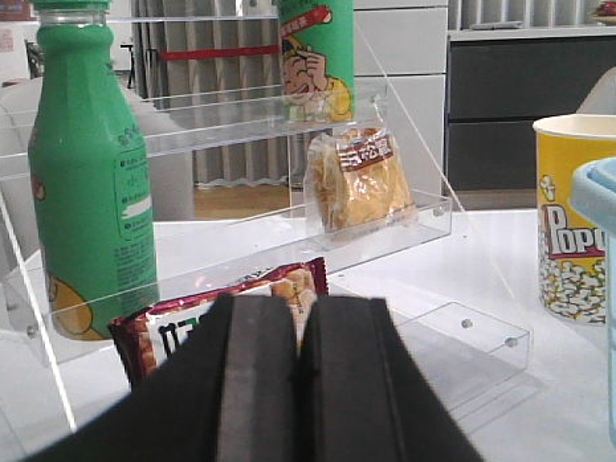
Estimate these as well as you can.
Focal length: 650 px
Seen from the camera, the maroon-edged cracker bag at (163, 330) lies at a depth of 0.355 m.
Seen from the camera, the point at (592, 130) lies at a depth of 0.608 m.
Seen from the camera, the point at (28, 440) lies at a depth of 0.465 m.
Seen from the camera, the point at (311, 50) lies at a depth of 0.532 m.
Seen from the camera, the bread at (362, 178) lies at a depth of 0.511 m.
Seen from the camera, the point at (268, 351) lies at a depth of 0.099 m.
